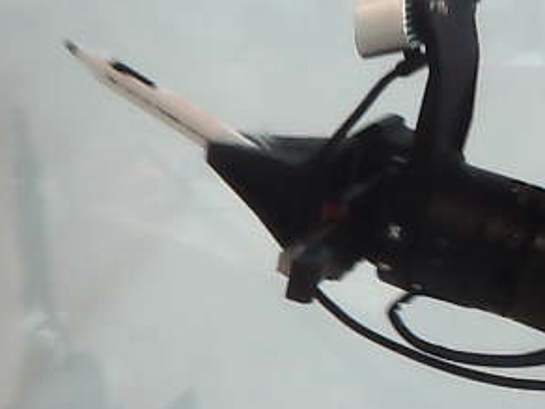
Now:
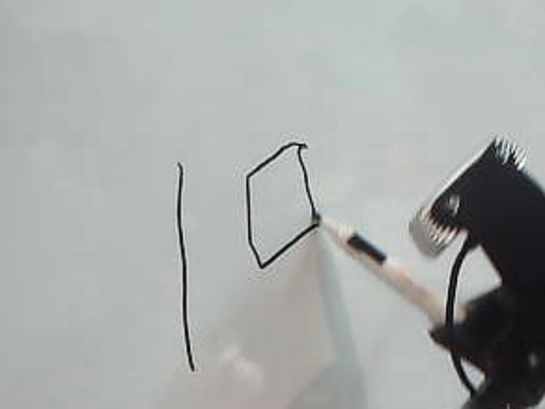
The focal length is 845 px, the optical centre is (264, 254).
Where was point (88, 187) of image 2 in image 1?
out of view
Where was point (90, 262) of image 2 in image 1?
out of view
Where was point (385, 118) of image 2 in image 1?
[231, 105]
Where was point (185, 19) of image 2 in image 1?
out of view
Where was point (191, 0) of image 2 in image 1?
out of view
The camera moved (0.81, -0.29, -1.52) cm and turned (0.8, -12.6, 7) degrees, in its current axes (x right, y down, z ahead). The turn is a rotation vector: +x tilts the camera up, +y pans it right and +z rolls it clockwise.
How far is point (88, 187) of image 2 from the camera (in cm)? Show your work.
Match in image 1: out of view, so can't triangulate
Estimated depth ≈ 48.3 cm
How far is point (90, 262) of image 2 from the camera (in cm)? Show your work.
Match in image 1: out of view, so can't triangulate
Estimated depth ≈ 49.0 cm
